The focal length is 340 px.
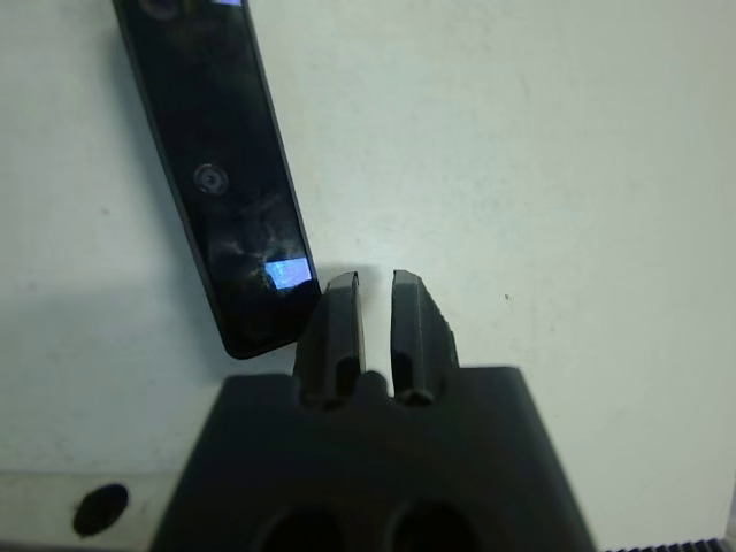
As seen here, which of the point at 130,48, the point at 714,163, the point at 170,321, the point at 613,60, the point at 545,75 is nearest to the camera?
the point at 130,48

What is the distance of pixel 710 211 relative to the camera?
25.2 centimetres

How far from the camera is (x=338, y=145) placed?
10.7 centimetres

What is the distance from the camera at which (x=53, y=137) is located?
75mm

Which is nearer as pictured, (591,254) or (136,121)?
(136,121)

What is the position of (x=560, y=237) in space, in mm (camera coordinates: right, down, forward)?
(89, -28, 167)

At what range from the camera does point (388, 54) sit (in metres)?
0.11

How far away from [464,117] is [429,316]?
0.09 m

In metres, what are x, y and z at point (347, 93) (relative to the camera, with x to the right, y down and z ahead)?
(-0.010, -0.063, 0.106)

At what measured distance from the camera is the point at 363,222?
11.5 cm

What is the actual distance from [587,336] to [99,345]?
0.21 meters

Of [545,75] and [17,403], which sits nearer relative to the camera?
[17,403]

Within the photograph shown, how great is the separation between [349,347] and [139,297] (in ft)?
0.19

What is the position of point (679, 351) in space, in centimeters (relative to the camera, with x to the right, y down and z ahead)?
(22.8, 4.3, 25.7)

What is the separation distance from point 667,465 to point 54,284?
1.329 ft

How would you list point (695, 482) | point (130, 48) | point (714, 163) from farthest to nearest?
point (695, 482)
point (714, 163)
point (130, 48)

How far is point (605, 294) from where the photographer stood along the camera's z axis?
0.19m

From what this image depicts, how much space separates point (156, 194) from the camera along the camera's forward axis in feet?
0.28

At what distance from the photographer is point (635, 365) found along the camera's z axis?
0.737 ft

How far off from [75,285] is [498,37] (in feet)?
0.53

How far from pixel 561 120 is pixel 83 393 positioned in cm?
20.2

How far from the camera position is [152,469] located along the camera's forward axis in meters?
0.09
